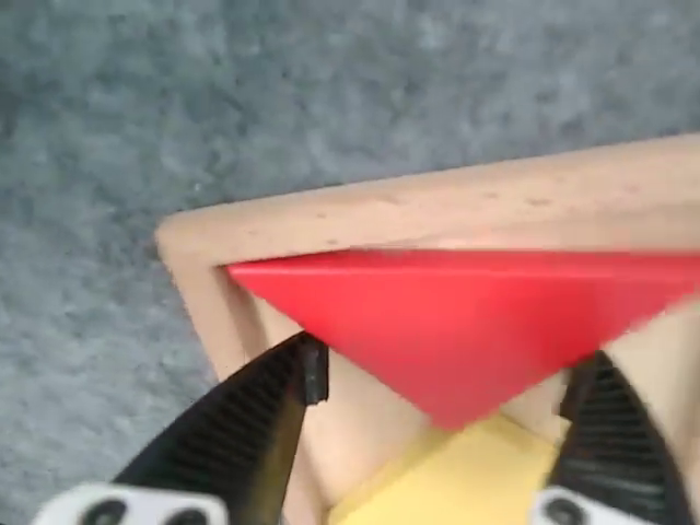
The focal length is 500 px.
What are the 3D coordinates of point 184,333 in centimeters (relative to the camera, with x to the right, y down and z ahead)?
(-4.3, 2.0, 13.3)

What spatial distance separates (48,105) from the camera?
0.334 ft

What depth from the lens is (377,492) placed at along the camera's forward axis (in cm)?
15.7

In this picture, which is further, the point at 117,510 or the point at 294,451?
the point at 294,451

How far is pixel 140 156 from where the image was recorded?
0.106m

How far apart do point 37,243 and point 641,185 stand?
0.446ft

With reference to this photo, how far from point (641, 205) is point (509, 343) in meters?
0.042

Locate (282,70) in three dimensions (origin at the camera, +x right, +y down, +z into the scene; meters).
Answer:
(-0.012, -0.036, 0.095)

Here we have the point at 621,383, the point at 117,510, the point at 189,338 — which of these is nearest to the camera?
the point at 117,510

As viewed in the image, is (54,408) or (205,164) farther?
(54,408)

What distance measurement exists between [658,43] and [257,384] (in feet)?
0.332

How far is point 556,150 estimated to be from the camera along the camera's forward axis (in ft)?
0.332

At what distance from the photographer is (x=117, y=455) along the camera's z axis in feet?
0.538

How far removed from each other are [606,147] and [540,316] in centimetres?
4.0

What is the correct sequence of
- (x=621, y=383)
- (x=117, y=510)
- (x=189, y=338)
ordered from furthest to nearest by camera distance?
(x=189, y=338) → (x=621, y=383) → (x=117, y=510)

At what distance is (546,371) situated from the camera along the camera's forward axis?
12.5cm

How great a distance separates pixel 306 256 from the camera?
0.117 m

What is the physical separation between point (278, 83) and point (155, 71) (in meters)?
0.024

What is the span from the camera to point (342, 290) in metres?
0.117

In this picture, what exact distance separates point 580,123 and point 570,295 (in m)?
0.037

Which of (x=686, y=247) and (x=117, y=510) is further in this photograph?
(x=686, y=247)

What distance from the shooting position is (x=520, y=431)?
145 mm

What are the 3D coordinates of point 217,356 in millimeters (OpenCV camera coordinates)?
(-34, 26, 133)
